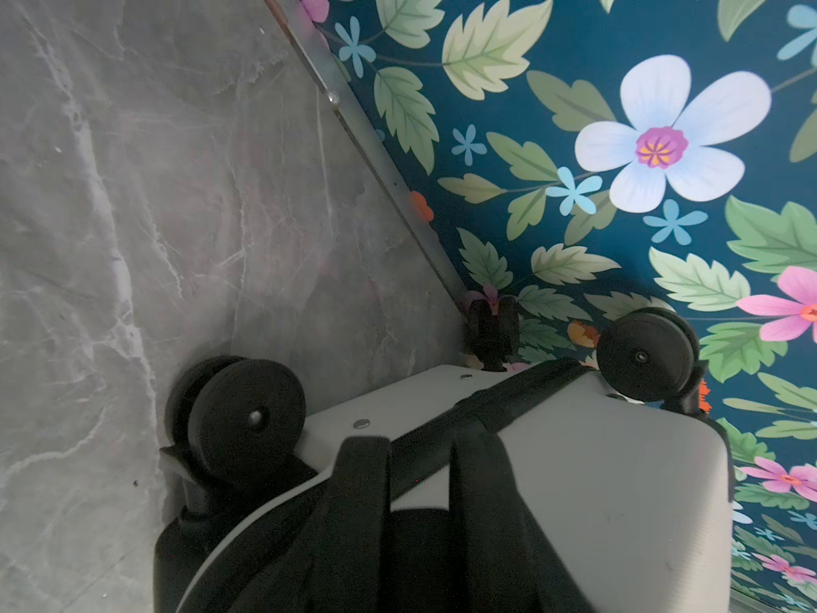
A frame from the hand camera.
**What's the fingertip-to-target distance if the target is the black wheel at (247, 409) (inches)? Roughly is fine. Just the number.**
5

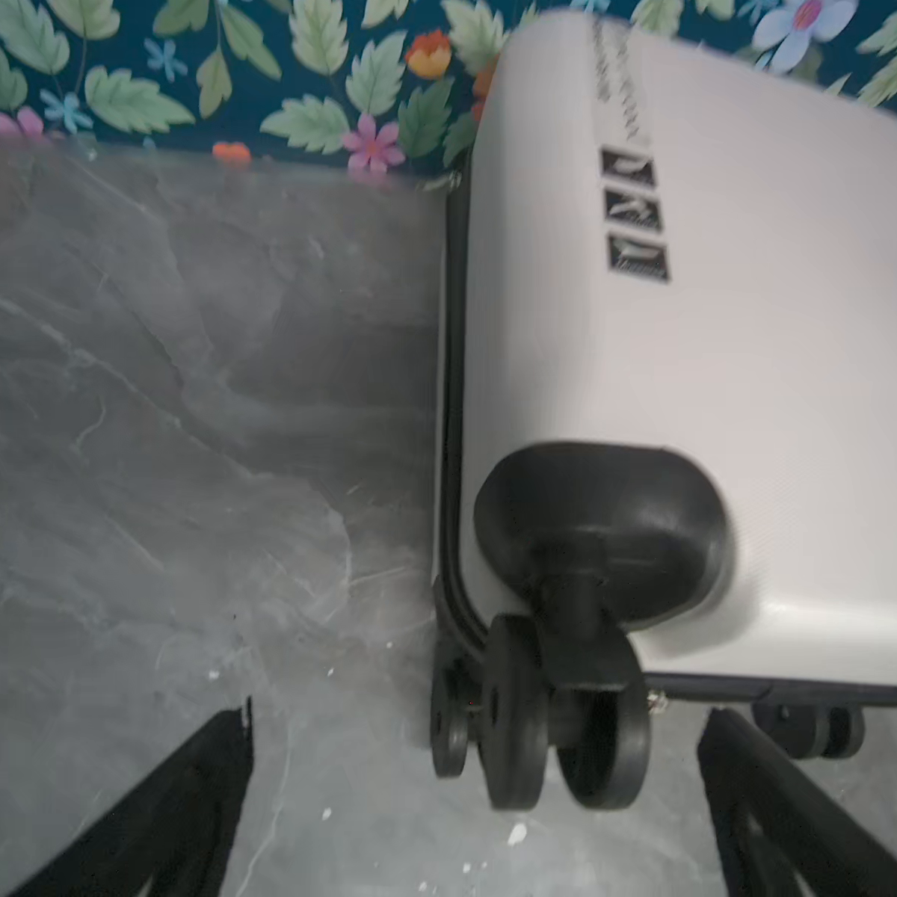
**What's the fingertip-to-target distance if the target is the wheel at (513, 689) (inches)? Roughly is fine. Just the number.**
2

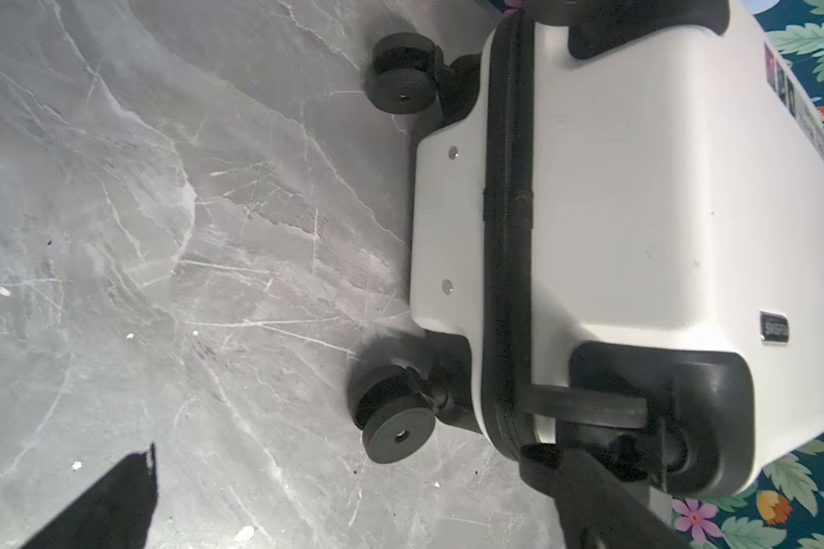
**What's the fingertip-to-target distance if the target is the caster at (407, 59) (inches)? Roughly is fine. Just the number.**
13

